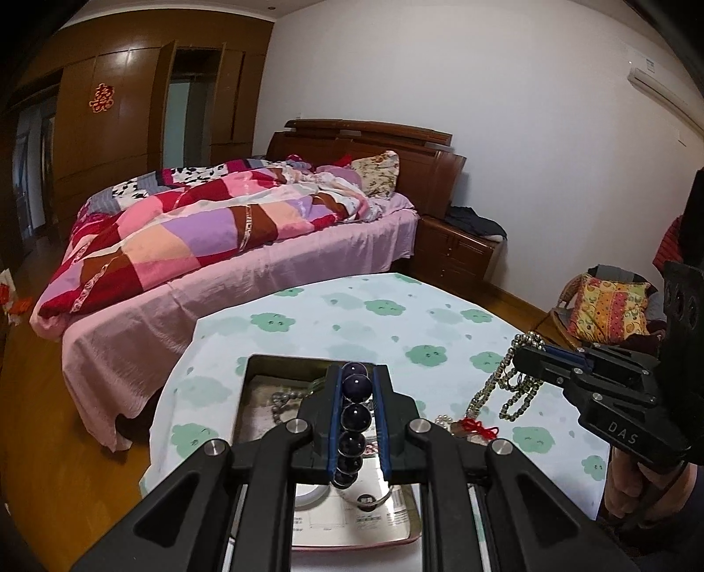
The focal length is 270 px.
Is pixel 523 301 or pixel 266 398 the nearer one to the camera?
pixel 266 398

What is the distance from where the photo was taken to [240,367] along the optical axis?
30.2 cm

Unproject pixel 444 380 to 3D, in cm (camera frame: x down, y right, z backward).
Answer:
(10.5, 12.2, -34.5)

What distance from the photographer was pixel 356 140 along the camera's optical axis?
190.9 centimetres

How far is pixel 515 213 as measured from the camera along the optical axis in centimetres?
155.7

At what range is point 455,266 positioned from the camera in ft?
5.25

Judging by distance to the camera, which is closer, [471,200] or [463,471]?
[463,471]

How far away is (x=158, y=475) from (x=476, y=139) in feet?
7.06

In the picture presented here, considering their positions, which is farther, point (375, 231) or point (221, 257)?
point (375, 231)

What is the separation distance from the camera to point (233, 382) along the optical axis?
28.2 centimetres

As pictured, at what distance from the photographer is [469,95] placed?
1.38m

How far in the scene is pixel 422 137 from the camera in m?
1.62

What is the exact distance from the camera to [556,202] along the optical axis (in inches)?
52.71

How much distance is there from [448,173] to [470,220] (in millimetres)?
346

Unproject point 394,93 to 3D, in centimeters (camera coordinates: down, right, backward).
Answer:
(-170.6, 32.5, -169.8)

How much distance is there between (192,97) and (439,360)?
4.13m

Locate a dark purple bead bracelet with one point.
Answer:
[355, 416]

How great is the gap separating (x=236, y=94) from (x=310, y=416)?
3656 mm
